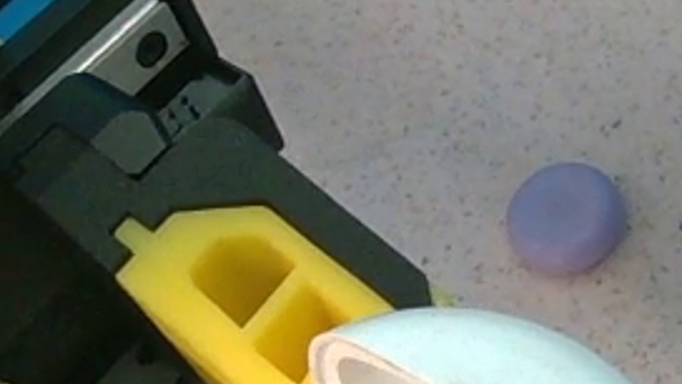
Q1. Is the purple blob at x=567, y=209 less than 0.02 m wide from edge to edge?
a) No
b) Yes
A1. a) No

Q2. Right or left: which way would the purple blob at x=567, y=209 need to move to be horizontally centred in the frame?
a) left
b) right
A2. a) left

